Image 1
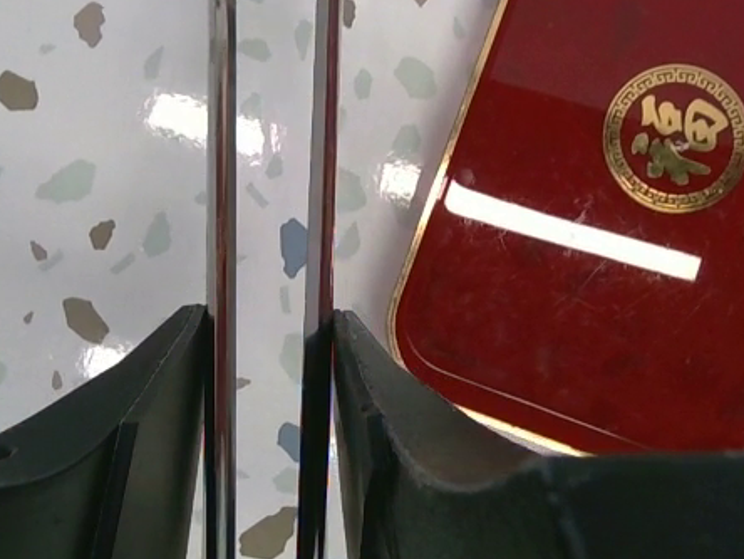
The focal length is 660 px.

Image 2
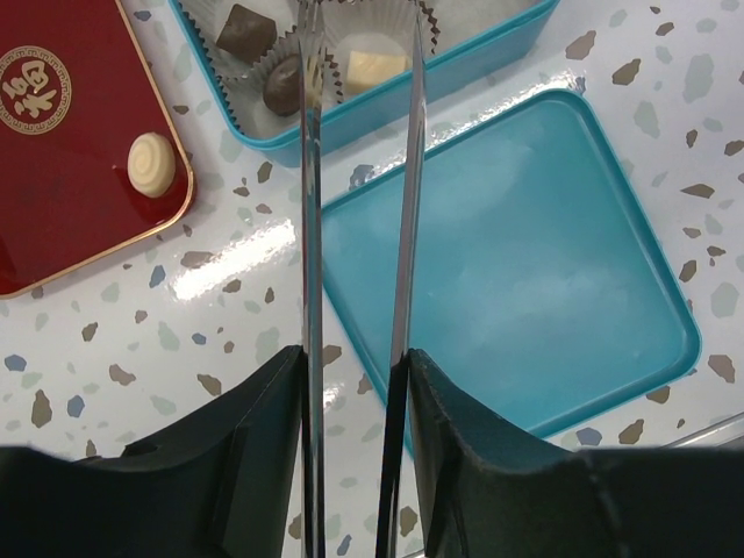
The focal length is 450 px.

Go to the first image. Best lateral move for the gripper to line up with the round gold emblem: right.
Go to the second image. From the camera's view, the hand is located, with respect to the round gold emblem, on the right.
